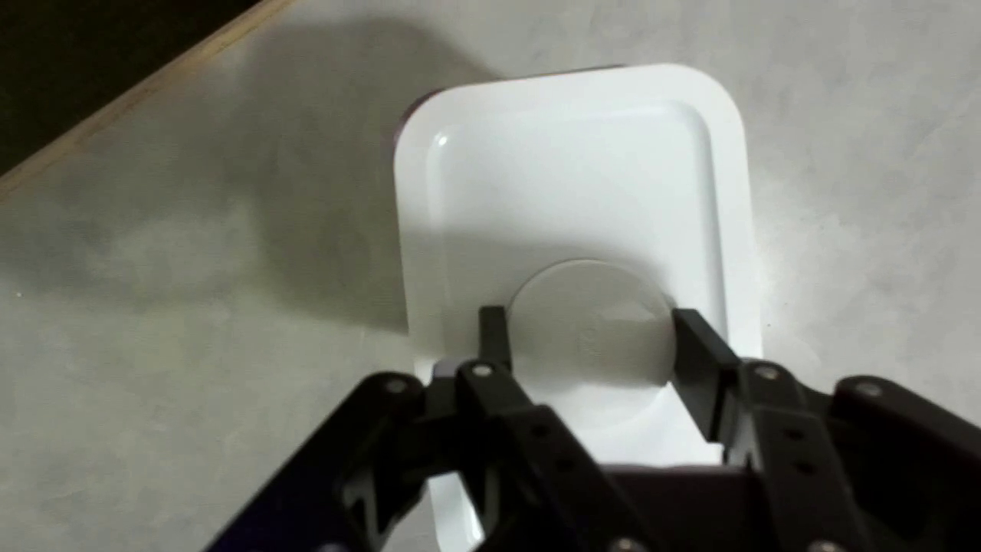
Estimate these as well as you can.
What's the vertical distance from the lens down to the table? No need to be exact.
0.36 m.
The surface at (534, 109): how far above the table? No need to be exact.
0.18 m.
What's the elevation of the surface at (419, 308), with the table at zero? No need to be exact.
0.19 m.
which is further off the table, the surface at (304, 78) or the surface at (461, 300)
The surface at (461, 300).
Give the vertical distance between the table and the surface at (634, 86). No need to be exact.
0.18 m.
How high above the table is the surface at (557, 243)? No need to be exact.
0.18 m.
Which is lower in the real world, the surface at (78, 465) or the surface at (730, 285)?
The surface at (78, 465).
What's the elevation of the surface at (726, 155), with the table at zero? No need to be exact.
0.18 m.
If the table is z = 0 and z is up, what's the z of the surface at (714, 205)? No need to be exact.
0.19 m.
